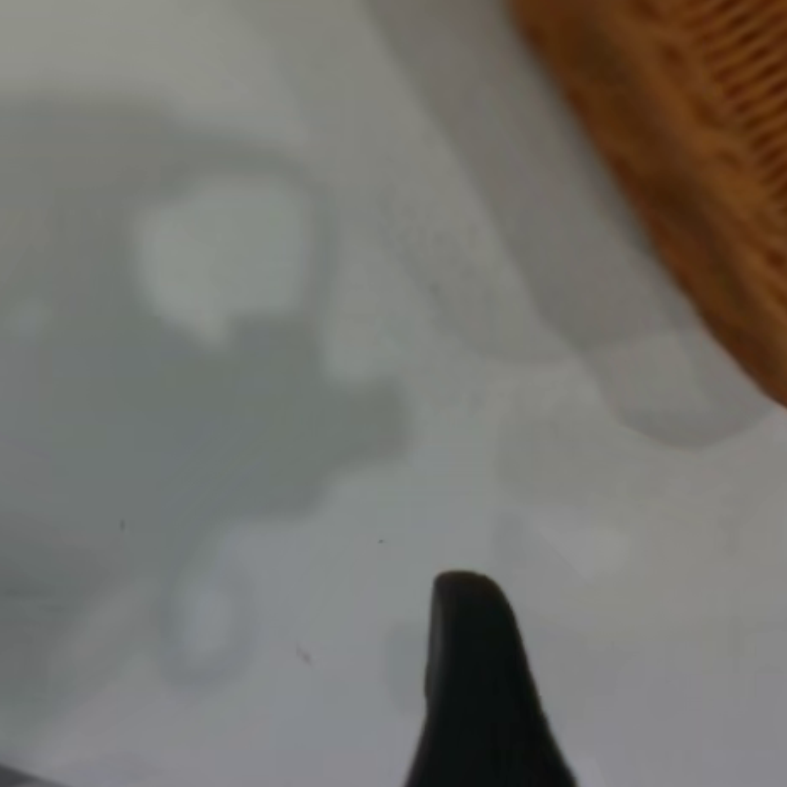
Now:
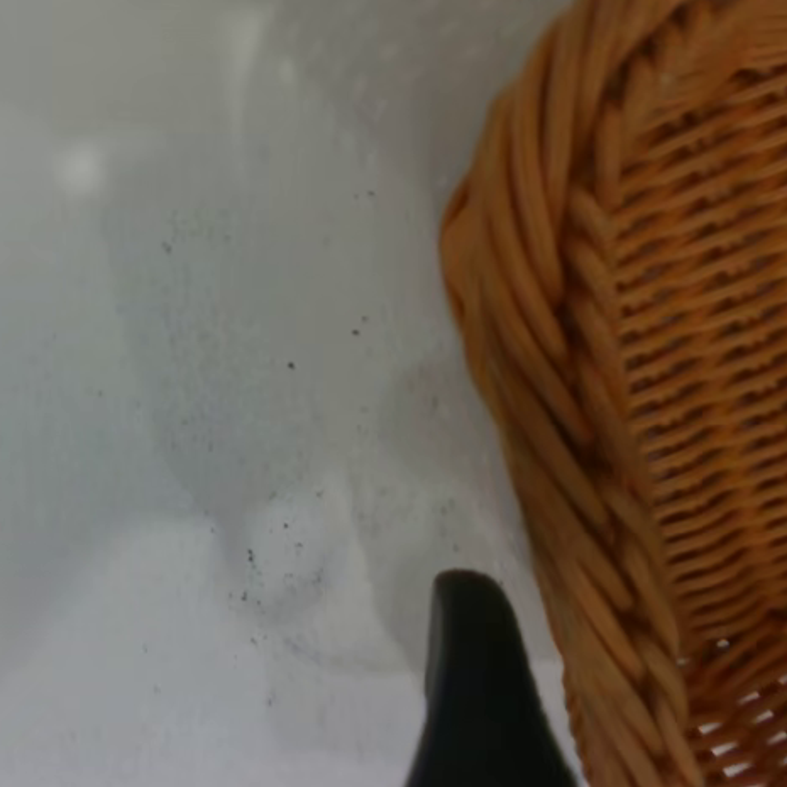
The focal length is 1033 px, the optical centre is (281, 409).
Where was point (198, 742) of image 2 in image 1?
[437, 438]
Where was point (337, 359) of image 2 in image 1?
[463, 119]
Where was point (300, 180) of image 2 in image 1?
out of view
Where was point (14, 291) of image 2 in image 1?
[231, 119]
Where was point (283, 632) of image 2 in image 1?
[477, 340]
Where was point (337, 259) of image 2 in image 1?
[444, 44]
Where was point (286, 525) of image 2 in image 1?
[458, 255]
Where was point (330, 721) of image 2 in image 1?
[531, 406]
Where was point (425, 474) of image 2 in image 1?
[551, 194]
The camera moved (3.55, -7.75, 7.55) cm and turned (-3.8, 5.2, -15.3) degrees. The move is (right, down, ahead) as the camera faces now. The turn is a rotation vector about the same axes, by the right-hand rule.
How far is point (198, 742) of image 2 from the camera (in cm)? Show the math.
Match in image 1: (437, 438)
Lens distortion: small
With the camera's turn undone = (437, 438) rotated by (3.8, -5.2, 15.3) degrees = (339, 398)
Parallax in y = 398 - 742 = -344 px
Pixels from centre = 398 - 409 = -11 px
Depth = (focal length · move down - pixels from centre · move ahead) / parallax = (1033 · (-7.75) - (-11) · 7.55) / (-344) = (-8005.75 - (-83.05)) / (-344) = -7922.7 / (-344) = 23.0 cm
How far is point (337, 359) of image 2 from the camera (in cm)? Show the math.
Match in image 1: (463, 119)
Lens distortion: small
With the camera's turn undone = (463, 119) rotated by (3.8, -5.2, 15.3) degrees = (450, 96)
Parallax in y = 96 - 359 = -263 px
Pixels from centre = 96 - 409 = -313 px
Depth = (focal length · move down - pixels from centre · move ahead) / parallax = (1033 · (-7.75) - (-313) · 7.55) / (-263) = (-8005.75 - (-2363.15)) / (-263) = -5642.6 / (-263) = 21.5 cm
